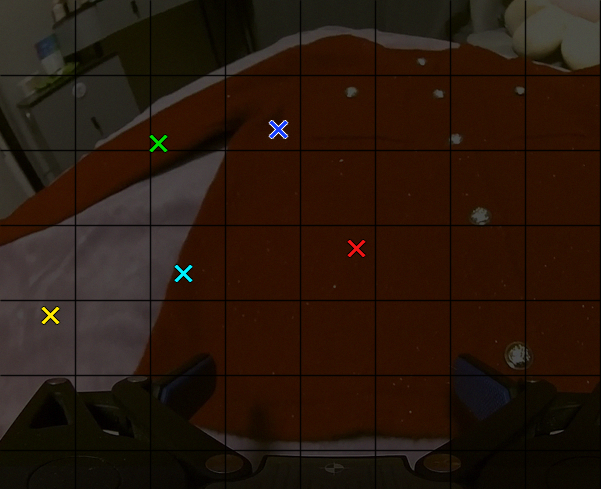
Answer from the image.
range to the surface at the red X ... 24 cm
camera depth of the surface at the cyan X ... 25 cm
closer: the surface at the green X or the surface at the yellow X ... the surface at the yellow X
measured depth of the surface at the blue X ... 36 cm
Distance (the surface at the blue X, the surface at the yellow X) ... 28 cm
